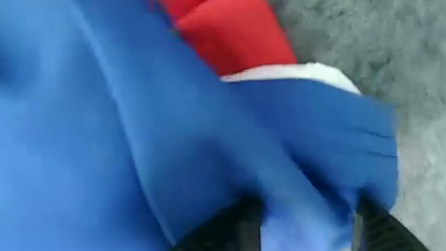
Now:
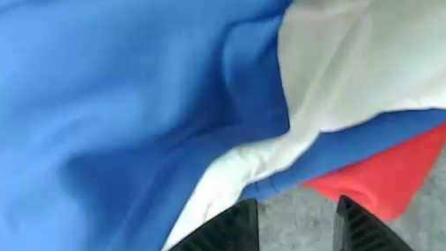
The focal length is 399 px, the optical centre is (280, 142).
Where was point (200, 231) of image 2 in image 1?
on the gripper
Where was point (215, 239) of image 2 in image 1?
on the gripper
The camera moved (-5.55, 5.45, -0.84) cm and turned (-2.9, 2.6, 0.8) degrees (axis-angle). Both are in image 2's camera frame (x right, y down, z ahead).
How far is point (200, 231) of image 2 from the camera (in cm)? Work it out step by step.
Match in image 1: it moves with the camera, so can't triangulate
Depth ≈ 11.1 cm
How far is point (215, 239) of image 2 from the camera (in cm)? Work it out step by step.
Match in image 1: it moves with the camera, so can't triangulate
Depth ≈ 10.9 cm
